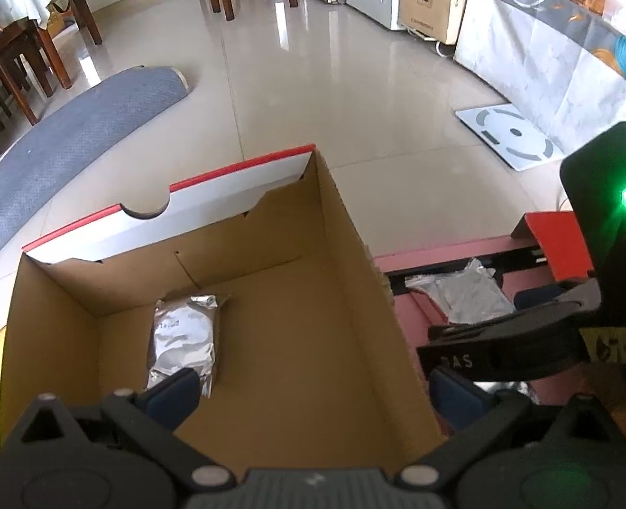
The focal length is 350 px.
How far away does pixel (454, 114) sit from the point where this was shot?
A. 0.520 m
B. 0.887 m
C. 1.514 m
B
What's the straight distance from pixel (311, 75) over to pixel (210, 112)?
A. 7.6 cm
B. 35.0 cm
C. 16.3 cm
B
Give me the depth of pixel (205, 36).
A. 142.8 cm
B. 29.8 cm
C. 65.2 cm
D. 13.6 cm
A
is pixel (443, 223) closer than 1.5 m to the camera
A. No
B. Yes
B
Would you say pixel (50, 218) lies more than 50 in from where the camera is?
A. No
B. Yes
A
